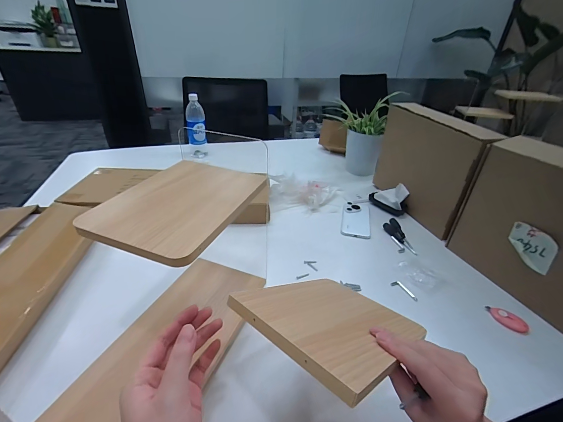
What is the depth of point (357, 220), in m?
0.791
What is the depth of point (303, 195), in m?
0.836
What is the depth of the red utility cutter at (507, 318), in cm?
55.1
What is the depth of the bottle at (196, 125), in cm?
109.1
